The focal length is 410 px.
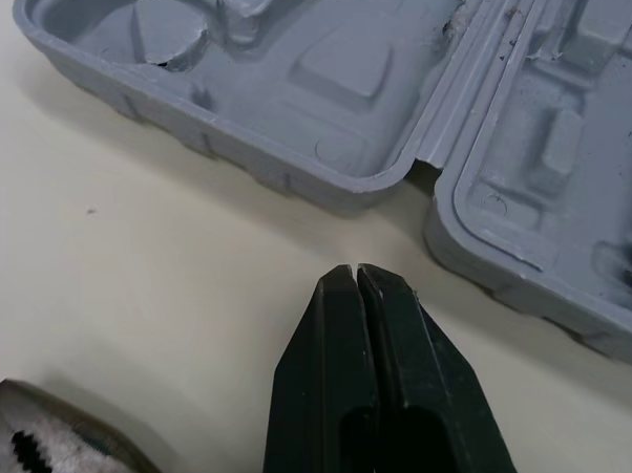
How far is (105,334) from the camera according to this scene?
0.104 m

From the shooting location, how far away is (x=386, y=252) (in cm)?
11.7

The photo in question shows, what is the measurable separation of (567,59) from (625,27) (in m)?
0.026

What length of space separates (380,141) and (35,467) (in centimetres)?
11.3

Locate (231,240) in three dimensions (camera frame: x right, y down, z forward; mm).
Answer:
(-24, 1, 116)

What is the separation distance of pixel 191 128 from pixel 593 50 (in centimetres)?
13.9

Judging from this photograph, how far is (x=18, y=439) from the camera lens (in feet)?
0.271

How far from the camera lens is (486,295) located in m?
0.114

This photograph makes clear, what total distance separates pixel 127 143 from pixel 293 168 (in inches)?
2.27

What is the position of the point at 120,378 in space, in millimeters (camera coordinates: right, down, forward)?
(-47, 34, 100)

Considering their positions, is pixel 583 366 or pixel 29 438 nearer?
pixel 29 438

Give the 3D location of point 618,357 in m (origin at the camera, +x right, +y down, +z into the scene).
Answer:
(0.077, 0.031, 0.103)

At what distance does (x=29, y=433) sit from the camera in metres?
0.083

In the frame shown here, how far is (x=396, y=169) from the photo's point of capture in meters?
0.104

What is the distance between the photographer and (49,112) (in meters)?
0.129

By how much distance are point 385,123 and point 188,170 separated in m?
0.061

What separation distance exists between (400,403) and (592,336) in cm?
7.2

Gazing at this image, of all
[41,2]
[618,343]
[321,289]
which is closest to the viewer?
[321,289]

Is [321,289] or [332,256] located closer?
[321,289]

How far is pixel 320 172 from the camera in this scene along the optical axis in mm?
101

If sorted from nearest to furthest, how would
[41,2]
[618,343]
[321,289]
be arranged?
[321,289] → [618,343] → [41,2]

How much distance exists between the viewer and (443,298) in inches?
4.46

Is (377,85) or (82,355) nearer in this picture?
(82,355)
